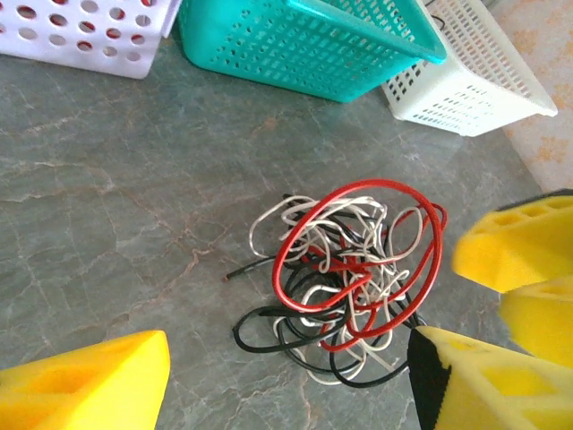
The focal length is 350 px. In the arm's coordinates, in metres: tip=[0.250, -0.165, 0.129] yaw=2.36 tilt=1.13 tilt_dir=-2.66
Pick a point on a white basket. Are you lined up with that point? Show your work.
White basket: pixel (484, 89)
Spot straight below the gripper: (164, 395)
Gap right in the image ~ 0.262 m
Gap up in the image ~ 0.301 m
Image right, in the arm's axes = (cos(yaw), sin(yaw)) = (cos(2.36), sin(2.36)) = (-0.710, 0.704)
Image up, in the arm's axes = (-sin(yaw), cos(yaw)) = (-0.704, -0.710)
Move = gap right * image right + gap up * image up = 0.262 * (-0.710, 0.704) + 0.301 * (-0.704, -0.710) = (-0.398, -0.029) m
New position = tip + move = (0.250, -0.165) + (-0.398, -0.029) = (-0.148, -0.194) m
Length of the move = sqrt((-0.398)**2 + (-0.029)**2) = 0.399 m
Lined up (within 0.02 m)? 0.399 >= 0.02, so no
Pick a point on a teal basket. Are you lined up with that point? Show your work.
Teal basket: pixel (333, 49)
Spot straight below the gripper: (164, 395)
Gap right in the image ~ 0.073 m
Gap up in the image ~ 0.256 m
Image right, in the arm's axes = (cos(yaw), sin(yaw)) = (cos(2.36), sin(2.36)) = (-0.710, 0.704)
Image up, in the arm's axes = (-sin(yaw), cos(yaw)) = (-0.704, -0.710)
Move = gap right * image right + gap up * image up = 0.073 * (-0.710, 0.704) + 0.256 * (-0.704, -0.710) = (-0.232, -0.130) m
New position = tip + move = (0.250, -0.165) + (-0.232, -0.130) = (0.018, -0.295) m
Length of the move = sqrt((-0.232)**2 + (-0.130)**2) = 0.266 m
Lined up (within 0.02 m)? 0.266 >= 0.02, so no
